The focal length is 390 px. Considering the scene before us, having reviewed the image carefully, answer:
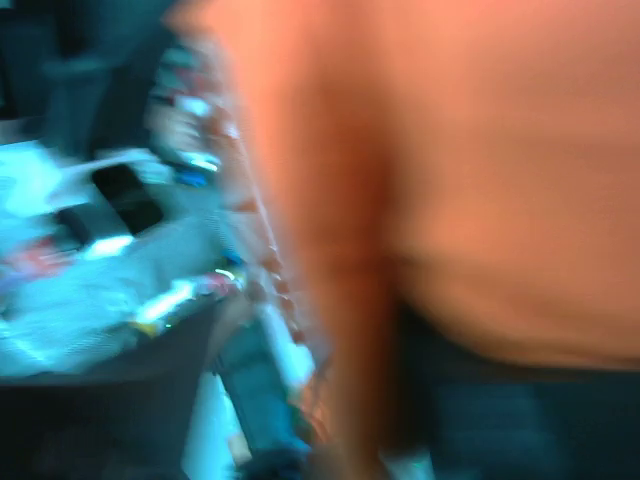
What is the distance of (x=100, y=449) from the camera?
0.074 metres

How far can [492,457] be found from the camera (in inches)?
2.87

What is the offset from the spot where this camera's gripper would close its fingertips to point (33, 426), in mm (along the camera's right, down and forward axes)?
(-37, 8, -91)

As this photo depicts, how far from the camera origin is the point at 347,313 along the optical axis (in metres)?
0.091

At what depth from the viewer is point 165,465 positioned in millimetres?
103

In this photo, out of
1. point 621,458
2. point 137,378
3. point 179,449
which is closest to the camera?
point 621,458

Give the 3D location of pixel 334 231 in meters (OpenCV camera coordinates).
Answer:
(0.003, -0.002, 0.090)

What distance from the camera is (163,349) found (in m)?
0.102

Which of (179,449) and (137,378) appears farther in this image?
(179,449)

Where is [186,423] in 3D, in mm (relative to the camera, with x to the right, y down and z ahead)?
(-42, 55, 119)

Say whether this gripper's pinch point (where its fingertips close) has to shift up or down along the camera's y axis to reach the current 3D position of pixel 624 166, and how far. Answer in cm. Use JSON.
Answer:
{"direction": "up", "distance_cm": 3.1}

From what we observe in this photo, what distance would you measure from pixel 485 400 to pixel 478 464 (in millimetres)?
15

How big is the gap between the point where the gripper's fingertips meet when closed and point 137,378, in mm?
72

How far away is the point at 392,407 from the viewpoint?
0.318ft

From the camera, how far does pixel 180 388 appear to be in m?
0.114

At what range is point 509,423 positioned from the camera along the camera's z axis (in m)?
0.065

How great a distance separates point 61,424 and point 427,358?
0.238 ft

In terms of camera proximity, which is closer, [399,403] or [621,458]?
[621,458]

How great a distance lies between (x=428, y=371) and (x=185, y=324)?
72 millimetres

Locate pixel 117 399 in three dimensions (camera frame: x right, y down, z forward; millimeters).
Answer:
(-42, 32, 80)

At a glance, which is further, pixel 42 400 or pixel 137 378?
pixel 137 378

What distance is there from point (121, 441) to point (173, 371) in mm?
28

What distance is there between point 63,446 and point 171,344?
0.141ft

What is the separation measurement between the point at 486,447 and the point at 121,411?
2.92 inches

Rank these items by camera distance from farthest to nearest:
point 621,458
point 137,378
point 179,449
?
point 179,449
point 137,378
point 621,458

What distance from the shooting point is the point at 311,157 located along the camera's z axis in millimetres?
90

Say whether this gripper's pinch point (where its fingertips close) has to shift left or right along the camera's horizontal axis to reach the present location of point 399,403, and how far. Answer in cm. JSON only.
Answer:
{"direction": "right", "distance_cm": 2.5}
